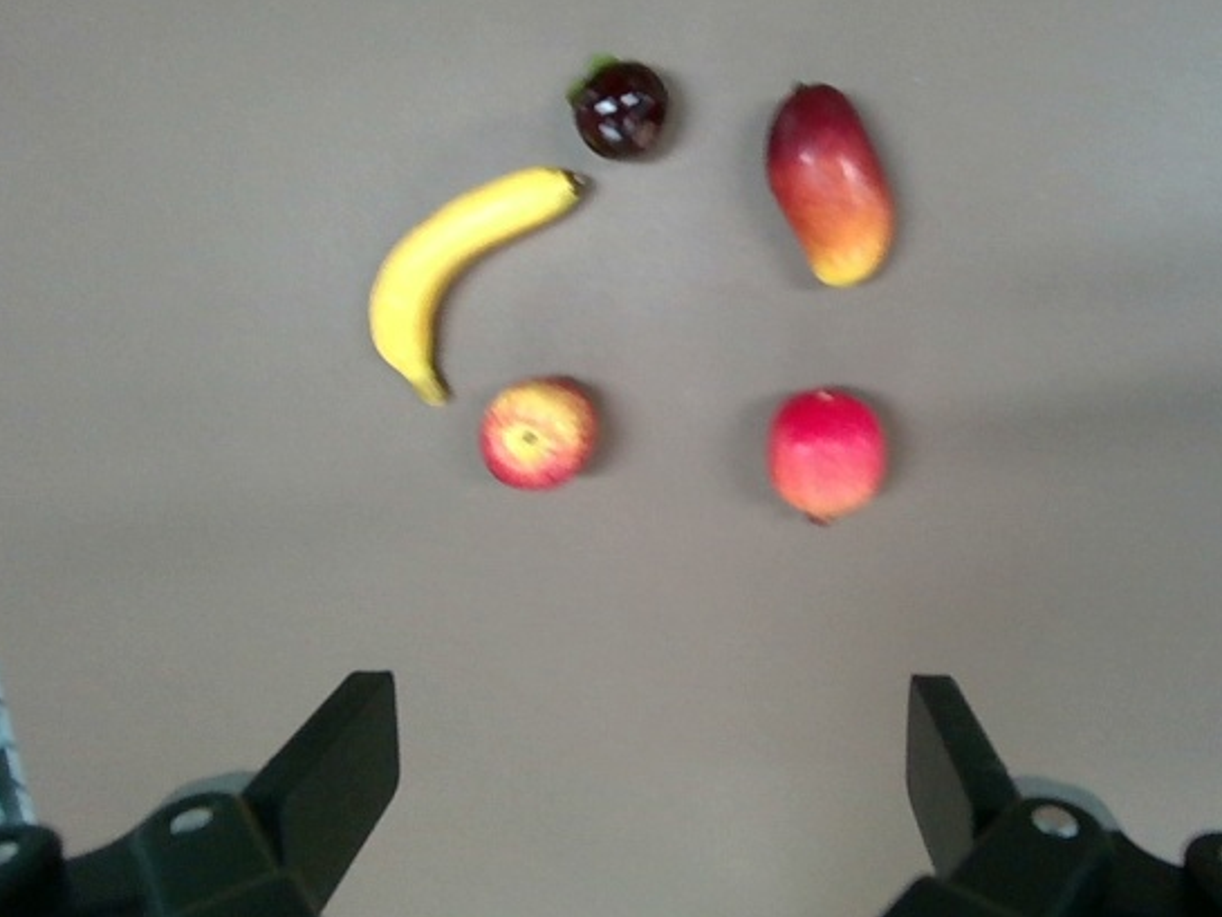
Q1. Turned upside down by a half turn, would the image show the oblong red-yellow fruit at column 830, row 184 in its right half? Answer in JSON.
A1. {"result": "no"}

Q2. In an unmirrored copy of the camera image, which side of the yellow banana would the oblong red-yellow fruit at column 830, row 184 appear on: right or left? Answer in JSON.
A2. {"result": "right"}

Q3. Sweeping your eyes across from the right edge, would the plain red round fruit at column 828, row 451 be seen before or after the midpoint? Answer in JSON.
A3. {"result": "before"}

Q4. Suppose the picture is drawn on a screen starting at its top row. Which shows up first, the yellow banana or the small dark fruit at column 619, row 108? Answer in JSON.
A4. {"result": "the small dark fruit"}

